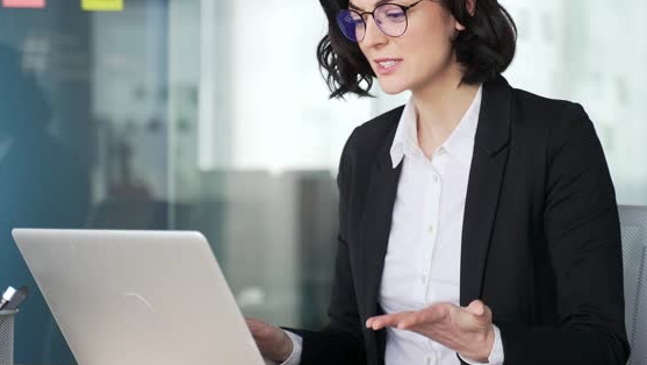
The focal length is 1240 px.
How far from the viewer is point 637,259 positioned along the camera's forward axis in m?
2.02

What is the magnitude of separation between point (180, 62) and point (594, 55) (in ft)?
3.95

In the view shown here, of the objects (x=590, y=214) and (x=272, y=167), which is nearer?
(x=590, y=214)

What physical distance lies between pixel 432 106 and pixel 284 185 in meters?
1.65

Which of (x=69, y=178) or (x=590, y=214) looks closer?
(x=590, y=214)

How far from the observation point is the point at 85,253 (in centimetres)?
152

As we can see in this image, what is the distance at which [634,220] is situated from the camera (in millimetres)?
2042

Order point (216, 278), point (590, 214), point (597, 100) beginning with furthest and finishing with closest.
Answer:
point (597, 100) → point (590, 214) → point (216, 278)

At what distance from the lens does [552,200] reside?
1926 mm

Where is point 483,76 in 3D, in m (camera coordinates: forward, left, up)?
(2.04, -0.26, 0.17)

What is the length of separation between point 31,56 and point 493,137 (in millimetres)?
2074

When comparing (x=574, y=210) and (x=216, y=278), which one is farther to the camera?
(x=574, y=210)

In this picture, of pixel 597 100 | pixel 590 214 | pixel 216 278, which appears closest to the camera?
pixel 216 278

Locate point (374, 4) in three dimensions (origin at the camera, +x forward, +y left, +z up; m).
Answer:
(1.96, -0.08, 0.28)

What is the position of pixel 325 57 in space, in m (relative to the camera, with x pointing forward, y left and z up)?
(2.23, 0.00, 0.22)

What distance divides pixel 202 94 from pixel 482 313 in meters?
2.25

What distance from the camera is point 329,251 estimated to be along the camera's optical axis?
12.0 feet

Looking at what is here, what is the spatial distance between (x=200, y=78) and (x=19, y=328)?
36.4 inches

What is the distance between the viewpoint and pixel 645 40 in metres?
3.46

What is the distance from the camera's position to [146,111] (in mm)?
3716

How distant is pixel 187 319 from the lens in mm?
1470

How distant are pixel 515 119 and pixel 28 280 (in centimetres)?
213

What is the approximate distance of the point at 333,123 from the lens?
3654 mm
